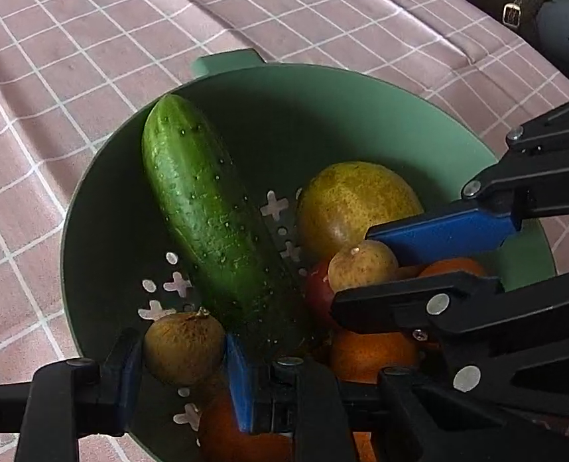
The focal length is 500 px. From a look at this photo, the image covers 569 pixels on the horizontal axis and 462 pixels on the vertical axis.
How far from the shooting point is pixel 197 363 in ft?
0.482

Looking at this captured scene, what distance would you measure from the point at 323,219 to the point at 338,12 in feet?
0.877

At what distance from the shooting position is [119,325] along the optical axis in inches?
7.37

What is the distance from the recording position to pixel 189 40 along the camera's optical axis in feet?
1.164

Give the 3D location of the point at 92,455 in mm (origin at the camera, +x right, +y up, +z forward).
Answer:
(-81, -101, 192)

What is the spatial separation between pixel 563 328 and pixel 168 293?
7.34 inches

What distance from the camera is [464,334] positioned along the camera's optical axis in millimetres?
116

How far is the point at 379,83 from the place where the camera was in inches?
9.08

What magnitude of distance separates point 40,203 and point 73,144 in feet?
0.159

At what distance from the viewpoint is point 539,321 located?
0.337ft

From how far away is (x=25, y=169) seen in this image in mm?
267

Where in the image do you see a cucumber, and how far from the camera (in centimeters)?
(214, 213), 18.5 centimeters

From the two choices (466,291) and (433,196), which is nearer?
(466,291)

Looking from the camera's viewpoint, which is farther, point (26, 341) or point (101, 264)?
point (26, 341)

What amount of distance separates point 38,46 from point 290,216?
241 millimetres

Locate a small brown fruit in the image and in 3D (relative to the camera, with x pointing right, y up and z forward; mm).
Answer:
(186,348), at (-29, -36, 146)

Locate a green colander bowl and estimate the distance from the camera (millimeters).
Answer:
[386,100], 235 millimeters

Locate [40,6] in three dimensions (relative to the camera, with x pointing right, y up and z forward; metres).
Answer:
(-0.205, 0.198, 0.361)

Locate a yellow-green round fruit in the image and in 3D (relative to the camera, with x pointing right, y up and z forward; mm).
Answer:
(360,199), at (34, 13, 215)

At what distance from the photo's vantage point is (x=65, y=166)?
0.273 metres

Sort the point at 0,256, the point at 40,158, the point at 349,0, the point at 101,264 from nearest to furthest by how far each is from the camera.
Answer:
the point at 101,264 → the point at 0,256 → the point at 40,158 → the point at 349,0
